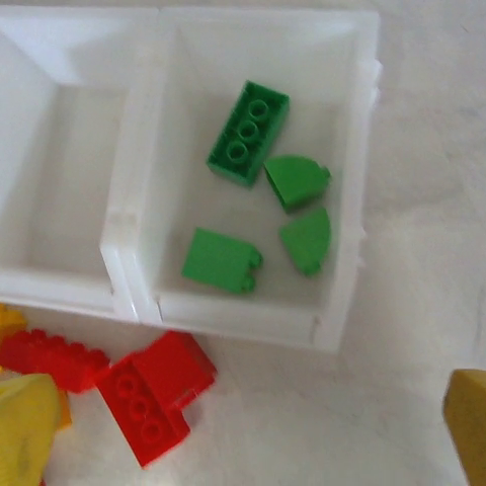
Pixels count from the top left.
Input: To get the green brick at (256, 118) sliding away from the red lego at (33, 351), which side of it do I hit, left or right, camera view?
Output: Left
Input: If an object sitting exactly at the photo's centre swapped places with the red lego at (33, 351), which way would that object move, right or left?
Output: Left
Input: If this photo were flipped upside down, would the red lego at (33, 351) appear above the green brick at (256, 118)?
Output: Yes
